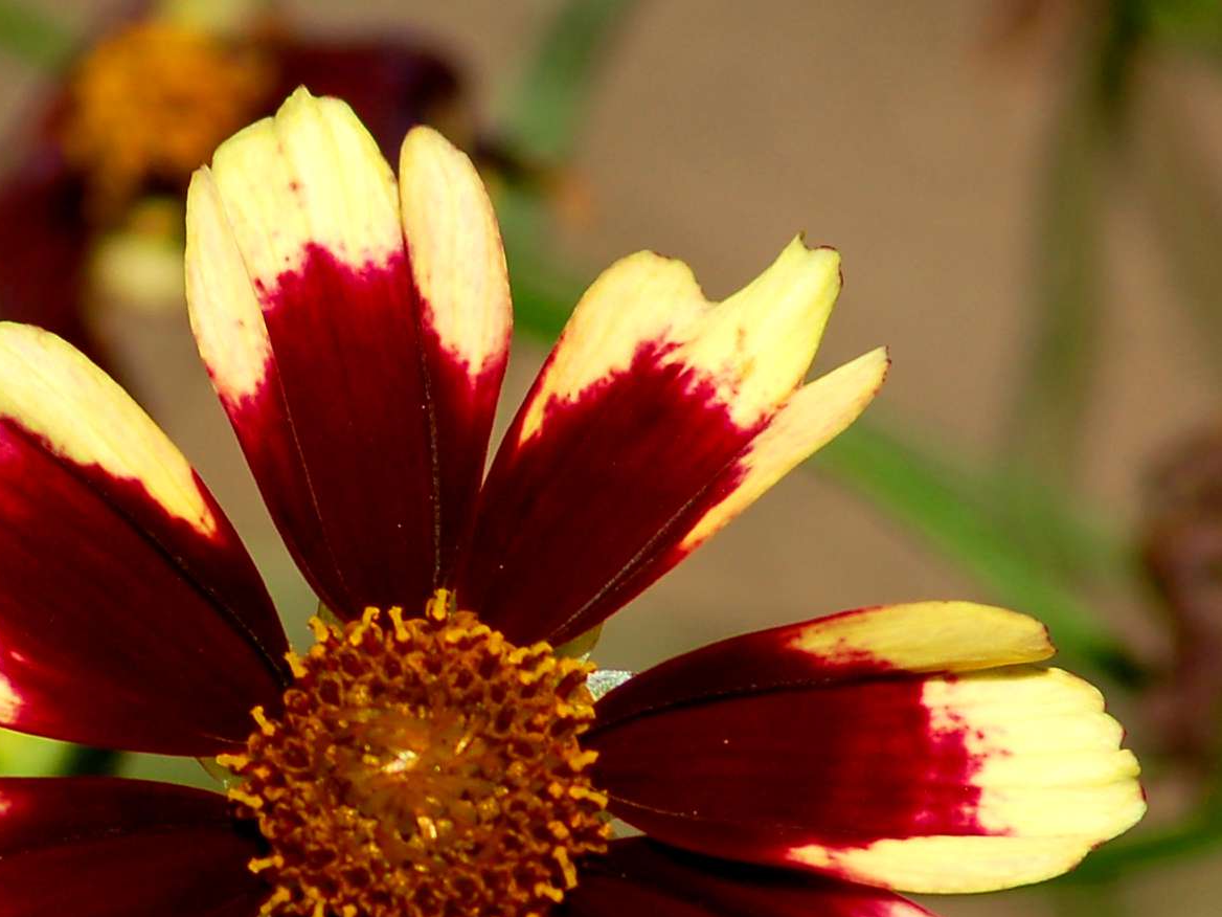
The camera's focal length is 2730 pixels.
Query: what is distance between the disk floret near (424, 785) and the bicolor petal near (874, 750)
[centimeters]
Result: around 1.3 cm
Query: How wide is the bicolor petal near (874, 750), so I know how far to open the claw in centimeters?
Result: around 0.7 cm
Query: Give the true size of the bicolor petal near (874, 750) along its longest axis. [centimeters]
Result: around 1.5 cm
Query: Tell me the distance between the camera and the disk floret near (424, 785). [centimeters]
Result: around 7.8 cm
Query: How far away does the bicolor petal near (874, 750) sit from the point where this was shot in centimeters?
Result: around 7.5 cm
